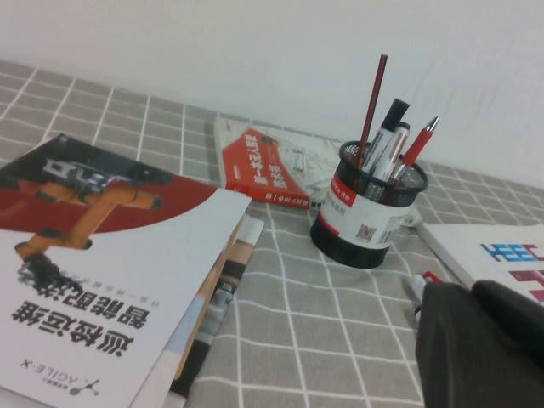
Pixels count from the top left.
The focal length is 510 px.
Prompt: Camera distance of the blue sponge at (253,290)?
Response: I don't see the blue sponge anywhere in the frame.

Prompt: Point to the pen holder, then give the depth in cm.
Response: (367,208), 47.6 cm

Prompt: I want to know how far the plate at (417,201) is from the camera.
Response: I can't see the plate here.

